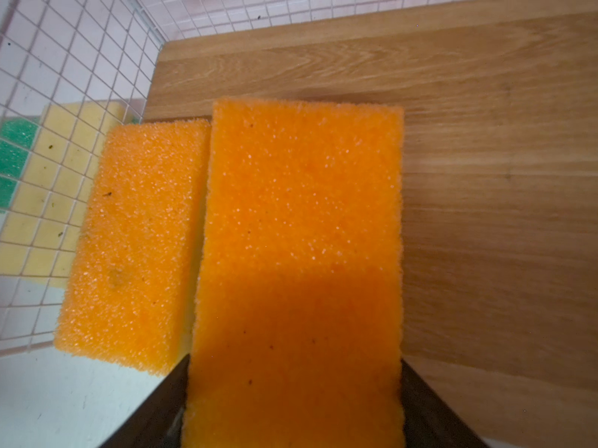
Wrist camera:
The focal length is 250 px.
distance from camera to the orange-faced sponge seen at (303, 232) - 84 mm
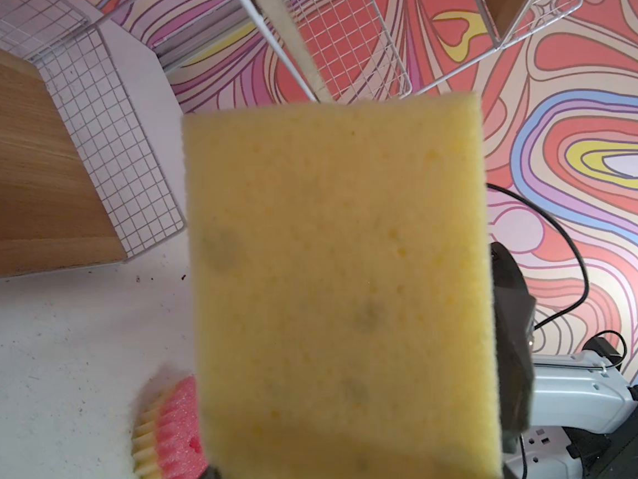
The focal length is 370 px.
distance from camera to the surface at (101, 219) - 375 mm
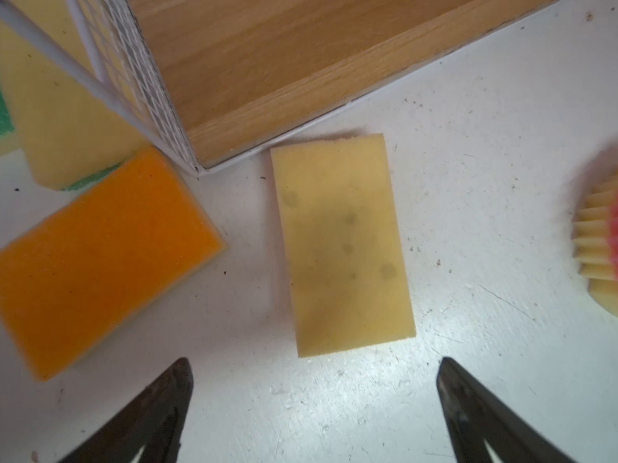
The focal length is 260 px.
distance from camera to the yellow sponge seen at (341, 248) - 155 mm
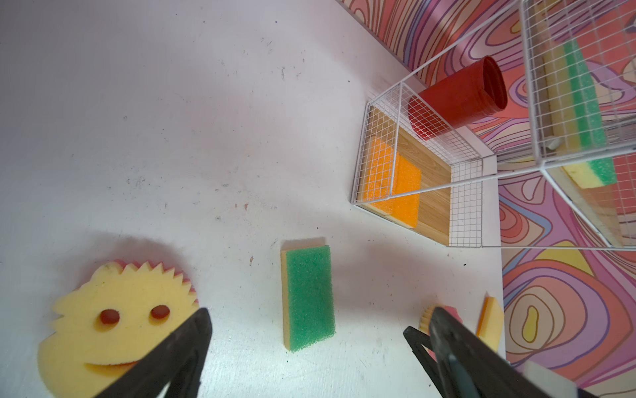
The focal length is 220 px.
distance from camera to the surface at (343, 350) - 339 mm
